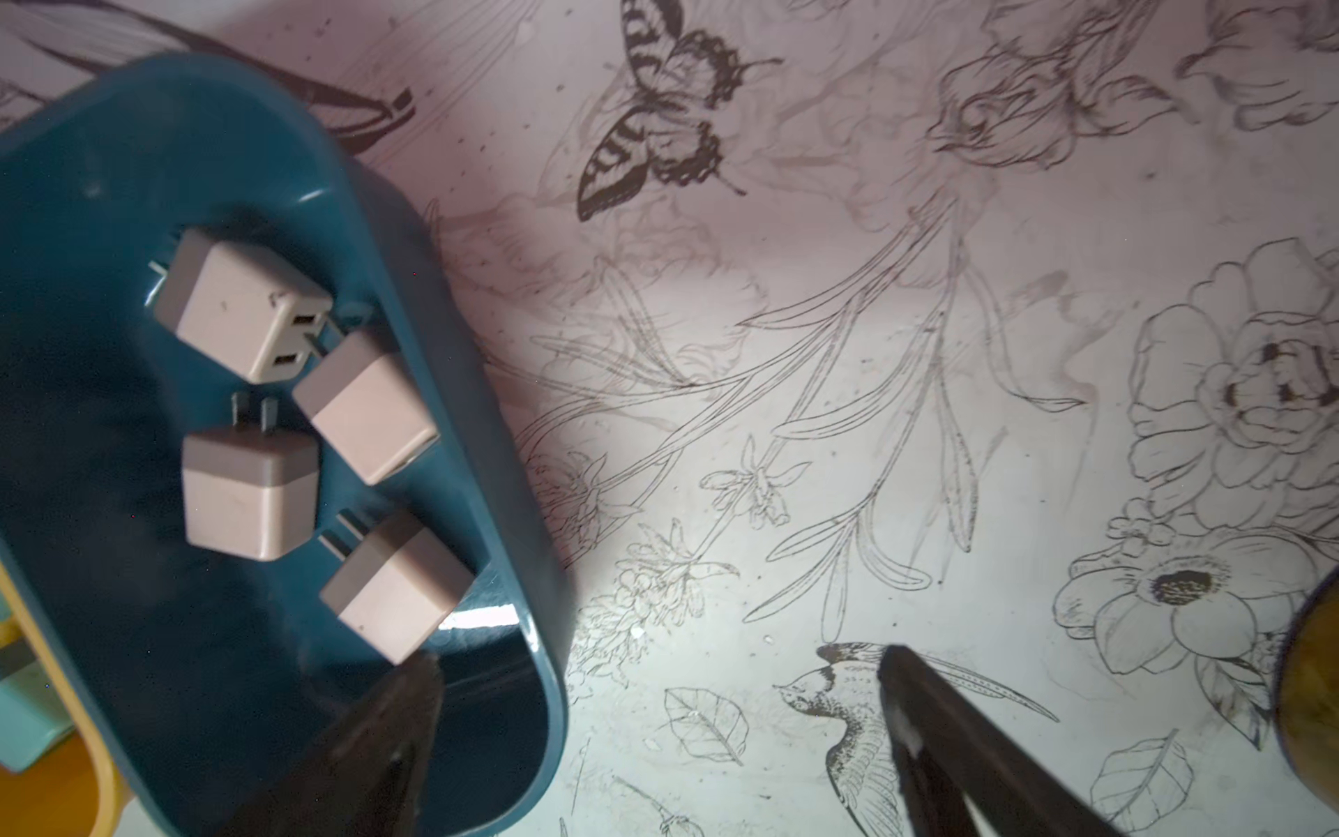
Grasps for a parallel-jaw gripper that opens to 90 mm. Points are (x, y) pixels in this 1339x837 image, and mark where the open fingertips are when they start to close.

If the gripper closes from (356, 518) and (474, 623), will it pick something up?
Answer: Yes

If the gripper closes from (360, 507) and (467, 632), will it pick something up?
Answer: Yes

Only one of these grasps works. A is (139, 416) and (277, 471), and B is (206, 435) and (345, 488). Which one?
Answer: B

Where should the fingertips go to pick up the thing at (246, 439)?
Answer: [[215, 408], [312, 564]]

